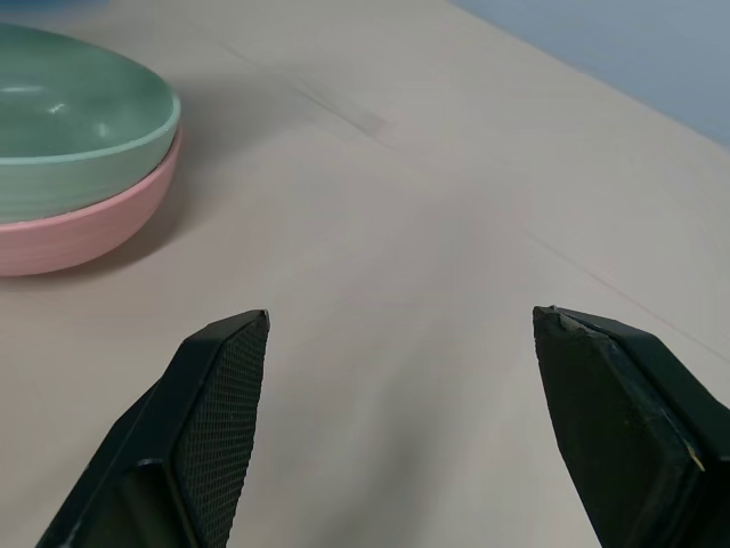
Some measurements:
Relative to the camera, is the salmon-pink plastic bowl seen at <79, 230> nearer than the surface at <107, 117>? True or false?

true

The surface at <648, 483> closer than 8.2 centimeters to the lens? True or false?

true

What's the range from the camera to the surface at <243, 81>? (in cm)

36.1 centimeters, roughly.

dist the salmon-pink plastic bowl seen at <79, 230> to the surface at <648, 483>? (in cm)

It comes to 19.9 centimeters.

